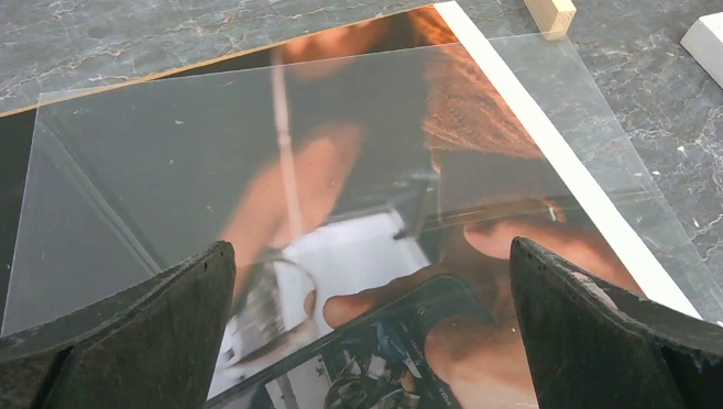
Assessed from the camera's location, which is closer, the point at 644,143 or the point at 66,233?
the point at 66,233

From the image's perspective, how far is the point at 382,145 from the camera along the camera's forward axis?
0.247 m

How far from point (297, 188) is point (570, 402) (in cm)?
15.9

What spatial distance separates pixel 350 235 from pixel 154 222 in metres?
0.090

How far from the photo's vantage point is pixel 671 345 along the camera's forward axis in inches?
2.71

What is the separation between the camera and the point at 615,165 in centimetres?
25.1

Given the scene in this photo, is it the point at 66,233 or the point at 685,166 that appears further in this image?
the point at 685,166

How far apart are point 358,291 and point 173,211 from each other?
0.310 ft

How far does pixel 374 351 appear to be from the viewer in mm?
197

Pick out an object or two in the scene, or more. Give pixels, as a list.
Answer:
- clear sheet [178,146]

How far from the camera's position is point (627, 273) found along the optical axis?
8.49 inches

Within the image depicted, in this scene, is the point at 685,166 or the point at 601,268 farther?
the point at 685,166

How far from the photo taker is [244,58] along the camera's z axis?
274mm

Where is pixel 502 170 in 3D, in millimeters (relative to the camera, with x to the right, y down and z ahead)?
(73, -17, 242)

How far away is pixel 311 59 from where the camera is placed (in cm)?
27.5

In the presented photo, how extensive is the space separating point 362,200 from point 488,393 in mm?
101

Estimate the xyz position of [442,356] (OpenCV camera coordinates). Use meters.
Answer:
(0.034, 0.063, 0.196)

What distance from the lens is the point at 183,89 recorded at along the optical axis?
260 mm
